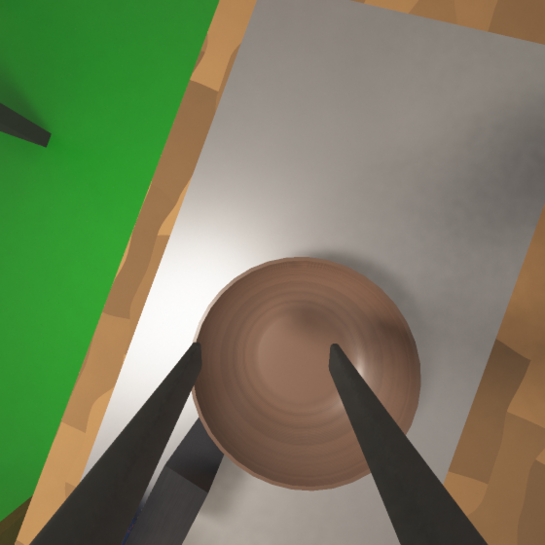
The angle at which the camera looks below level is 84 degrees.
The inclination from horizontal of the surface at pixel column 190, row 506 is 0 degrees.
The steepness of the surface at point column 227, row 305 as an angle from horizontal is 52 degrees.
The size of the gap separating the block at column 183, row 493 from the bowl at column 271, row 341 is 10 mm.
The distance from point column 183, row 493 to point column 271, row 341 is 119 mm.
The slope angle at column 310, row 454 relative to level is 46 degrees.
